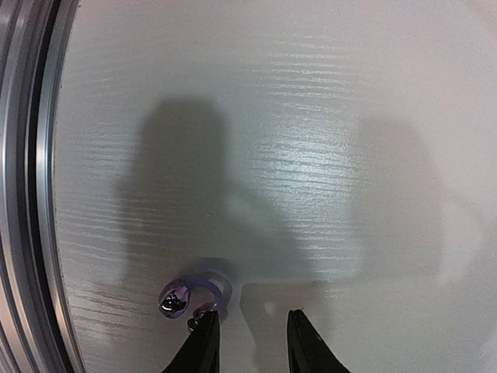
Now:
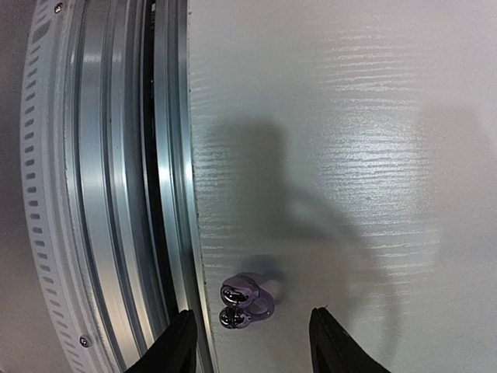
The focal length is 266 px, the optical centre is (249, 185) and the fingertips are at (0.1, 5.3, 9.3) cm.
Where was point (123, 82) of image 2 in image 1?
[18, 51]
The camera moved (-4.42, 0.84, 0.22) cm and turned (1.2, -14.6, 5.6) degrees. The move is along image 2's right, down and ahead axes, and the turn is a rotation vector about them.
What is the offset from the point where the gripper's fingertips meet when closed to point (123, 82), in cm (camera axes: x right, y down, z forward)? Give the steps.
In image 1: (18, 51)
Lens distortion: too large to triangulate
Estimated depth ≈ 13.8 cm
Right of the camera ≈ -7.6 cm
Down from the camera ≈ -6.1 cm
From the fingertips = (right, down, depth) - fingertips = (-7.6, -6.1, 13.8) - (0.1, 5.3, 9.3) = (-7.7, -11.4, 4.5) cm
Would closing now pinch that exact spot? no
